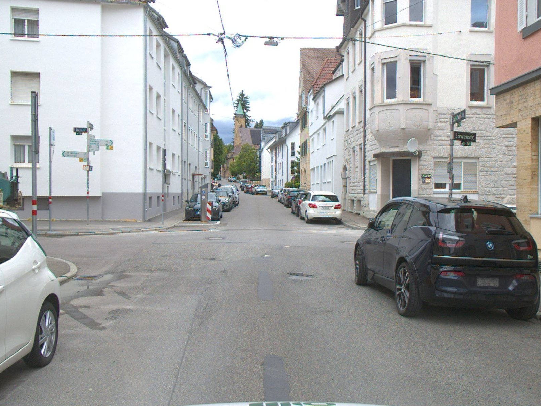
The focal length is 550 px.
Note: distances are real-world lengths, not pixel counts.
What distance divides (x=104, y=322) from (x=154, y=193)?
22219mm

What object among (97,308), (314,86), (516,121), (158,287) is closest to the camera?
(97,308)

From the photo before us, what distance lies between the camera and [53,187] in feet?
82.6

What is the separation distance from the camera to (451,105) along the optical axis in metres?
25.3

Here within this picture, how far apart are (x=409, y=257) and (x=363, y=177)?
23.7m

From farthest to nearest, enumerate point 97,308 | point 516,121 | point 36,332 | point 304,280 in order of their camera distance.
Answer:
point 516,121 > point 304,280 > point 97,308 > point 36,332

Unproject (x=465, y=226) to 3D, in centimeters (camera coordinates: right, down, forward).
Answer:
(246, 28, 694)

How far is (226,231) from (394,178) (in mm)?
9484

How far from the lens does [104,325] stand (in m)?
6.69

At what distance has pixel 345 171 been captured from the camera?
121 feet

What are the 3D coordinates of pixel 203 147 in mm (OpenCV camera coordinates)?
(-7071, -5598, 57652)

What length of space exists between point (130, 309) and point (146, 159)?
19.6m

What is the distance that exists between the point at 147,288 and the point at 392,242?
13.8 ft

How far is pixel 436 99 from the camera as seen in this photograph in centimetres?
2499

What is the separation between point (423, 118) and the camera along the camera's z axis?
2466 cm

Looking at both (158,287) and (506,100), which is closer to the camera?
(158,287)

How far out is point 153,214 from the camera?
28649 millimetres

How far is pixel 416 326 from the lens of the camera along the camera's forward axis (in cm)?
663

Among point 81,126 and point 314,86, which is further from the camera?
point 314,86

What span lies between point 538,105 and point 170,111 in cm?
2610

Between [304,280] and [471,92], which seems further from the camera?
[471,92]

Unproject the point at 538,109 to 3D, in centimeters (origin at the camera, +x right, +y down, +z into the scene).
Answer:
(562, -188, 1154)

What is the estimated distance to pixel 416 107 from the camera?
80.5ft
